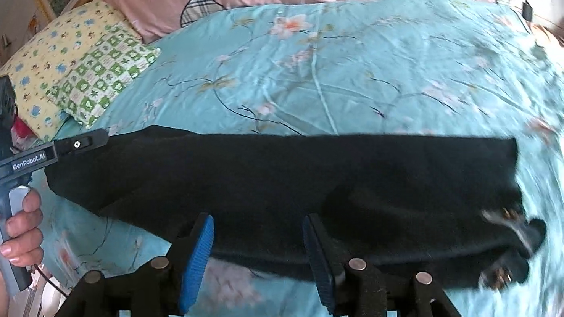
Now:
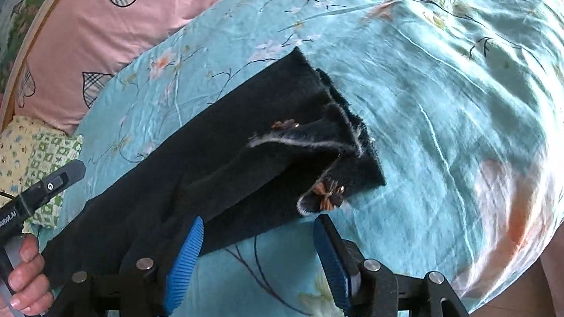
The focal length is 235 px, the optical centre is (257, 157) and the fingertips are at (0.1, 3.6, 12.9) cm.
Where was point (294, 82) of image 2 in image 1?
[503, 168]
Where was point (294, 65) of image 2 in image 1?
[510, 153]
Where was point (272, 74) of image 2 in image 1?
[496, 150]
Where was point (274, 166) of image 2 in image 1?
[491, 240]
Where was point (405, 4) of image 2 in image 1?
[558, 139]
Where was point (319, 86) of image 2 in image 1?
[513, 182]
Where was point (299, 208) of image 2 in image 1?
[479, 281]
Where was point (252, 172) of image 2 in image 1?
[474, 237]
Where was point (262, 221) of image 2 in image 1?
[444, 277]
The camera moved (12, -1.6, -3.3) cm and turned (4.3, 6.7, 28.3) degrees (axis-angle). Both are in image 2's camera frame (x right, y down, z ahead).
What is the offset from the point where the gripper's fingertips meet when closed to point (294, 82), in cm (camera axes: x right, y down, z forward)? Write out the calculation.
In image 1: (503, 168)
Lens distortion: too large to triangulate
Depth by eye ≈ 14.3 cm
Right of the camera ≈ 2.3 cm
Down from the camera ≈ -4.8 cm
From the fingertips = (right, down, depth) - fingertips = (2.3, -4.8, 14.3) - (0.1, 3.6, 12.9) = (2.2, -8.4, 1.4) cm
Between the fingers? no
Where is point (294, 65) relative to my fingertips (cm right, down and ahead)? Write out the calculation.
In image 1: (510, 153)
Lens distortion: too large to triangulate
Depth by eye ≈ 14.6 cm
Right of the camera ≈ 2.4 cm
Down from the camera ≈ -6.1 cm
From the fingertips = (right, down, depth) - fingertips = (2.4, -6.1, 14.6) - (0.1, 3.6, 12.9) = (2.3, -9.7, 1.7) cm
Between the fingers? no
